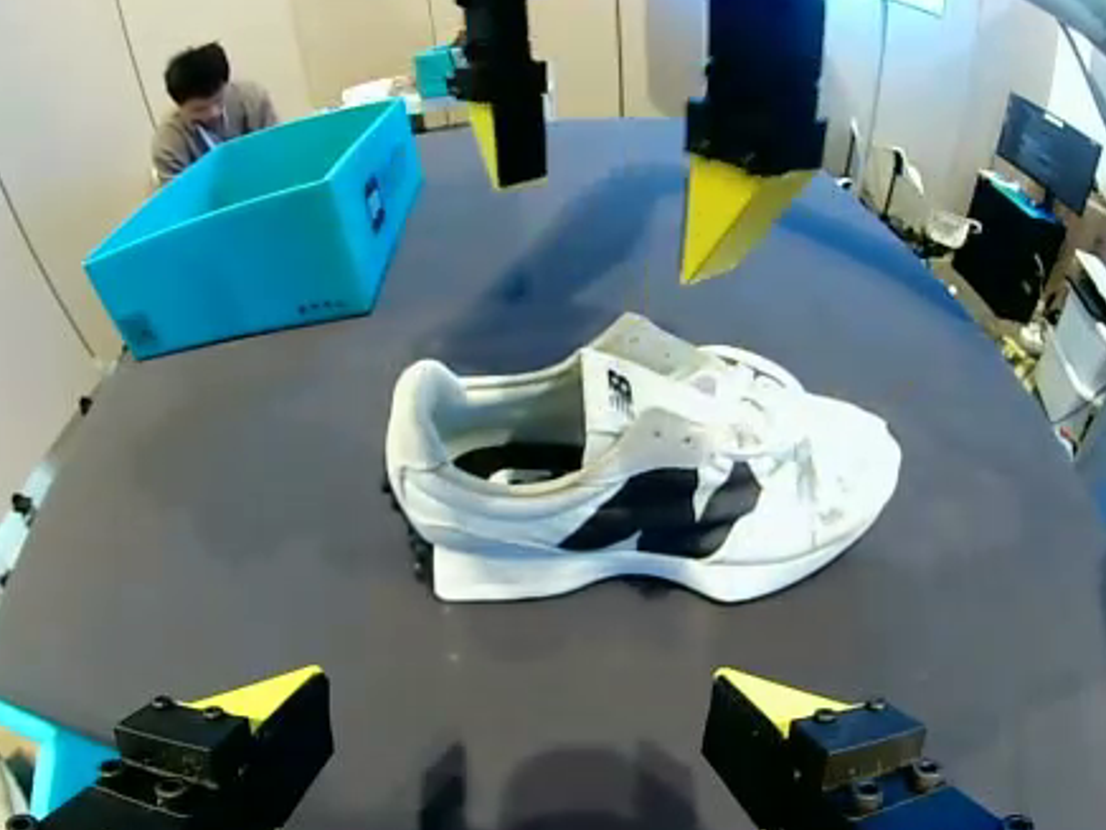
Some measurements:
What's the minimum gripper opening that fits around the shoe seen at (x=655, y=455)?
Maybe 5.0 in.

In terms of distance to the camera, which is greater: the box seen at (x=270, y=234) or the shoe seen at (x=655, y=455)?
The box, by depth.

